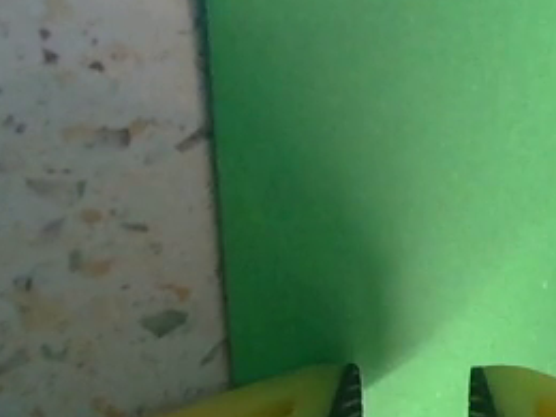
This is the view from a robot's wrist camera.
closer to viewer the surface at (264, 223) vs the surface at (501, 266) = The surface at (264, 223).
camera range to the surface at (317, 351) = 0.09 metres.
3D dist the surface at (317, 351) to the surface at (477, 1) = 0.04 metres.
range to the surface at (93, 140) = 0.07 metres.
the surface at (475, 1) to the surface at (259, 31) straight line = 0.03 metres.
camera-to-surface at (475, 1) distance = 0.09 metres.
